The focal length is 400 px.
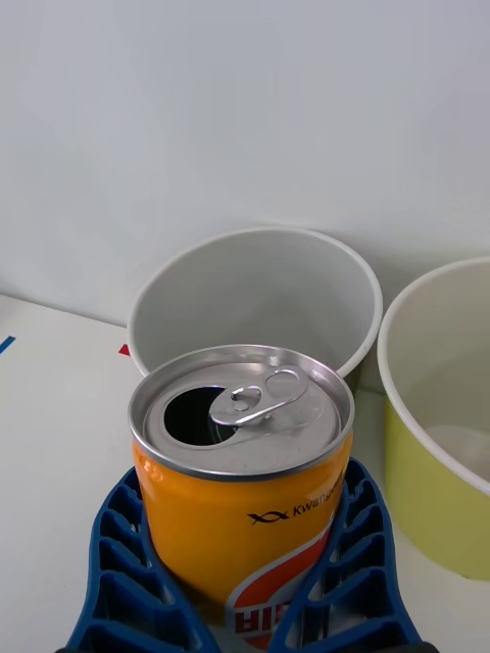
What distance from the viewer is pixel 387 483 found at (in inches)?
15.62

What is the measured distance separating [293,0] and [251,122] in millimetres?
86

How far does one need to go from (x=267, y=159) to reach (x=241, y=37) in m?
0.090

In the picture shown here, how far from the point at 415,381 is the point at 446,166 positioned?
0.193 meters

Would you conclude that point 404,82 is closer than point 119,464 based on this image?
Yes

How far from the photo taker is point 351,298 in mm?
366

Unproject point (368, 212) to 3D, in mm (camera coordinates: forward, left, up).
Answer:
(342, -109, 100)

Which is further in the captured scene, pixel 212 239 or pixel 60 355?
pixel 60 355

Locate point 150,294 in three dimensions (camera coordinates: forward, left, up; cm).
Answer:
(35.9, 8.0, 3.1)

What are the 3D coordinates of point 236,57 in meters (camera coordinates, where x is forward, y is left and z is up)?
(0.304, 0.003, 0.209)

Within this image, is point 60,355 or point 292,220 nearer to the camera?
point 292,220

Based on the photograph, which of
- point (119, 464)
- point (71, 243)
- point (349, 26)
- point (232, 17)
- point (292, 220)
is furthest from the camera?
point (71, 243)

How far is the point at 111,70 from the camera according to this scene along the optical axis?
13.87 inches

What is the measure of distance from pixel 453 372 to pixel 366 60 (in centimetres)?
28.3

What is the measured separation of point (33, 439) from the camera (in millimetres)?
542

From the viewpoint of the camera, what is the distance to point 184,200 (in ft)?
1.368

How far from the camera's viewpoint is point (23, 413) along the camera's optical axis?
574 mm

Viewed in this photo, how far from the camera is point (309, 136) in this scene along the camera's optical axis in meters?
0.320

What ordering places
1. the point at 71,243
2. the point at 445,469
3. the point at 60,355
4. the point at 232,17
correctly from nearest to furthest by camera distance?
the point at 445,469 → the point at 232,17 → the point at 71,243 → the point at 60,355

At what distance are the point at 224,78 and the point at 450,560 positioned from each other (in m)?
0.445

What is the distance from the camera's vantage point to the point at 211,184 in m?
0.388

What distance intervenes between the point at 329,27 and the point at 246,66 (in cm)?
6.7

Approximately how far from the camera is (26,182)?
0.491 metres
